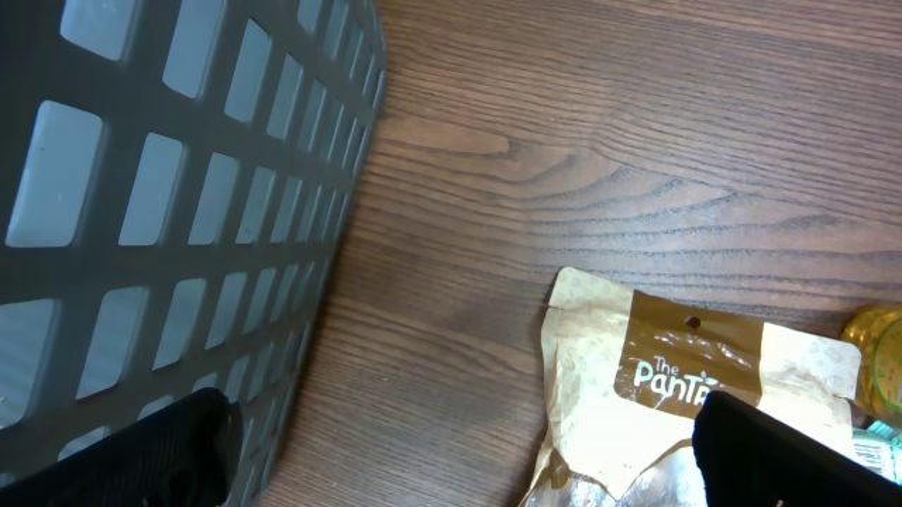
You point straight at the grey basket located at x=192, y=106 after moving 2.5 inches to the left and 2.2 inches up.
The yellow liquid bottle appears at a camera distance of 9.1 inches.
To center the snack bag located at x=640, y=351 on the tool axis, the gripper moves 3.9 inches to the right and 3.1 inches down.
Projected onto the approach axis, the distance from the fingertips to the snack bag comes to 4.8 inches.
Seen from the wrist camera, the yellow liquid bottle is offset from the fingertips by 8.4 inches to the right.
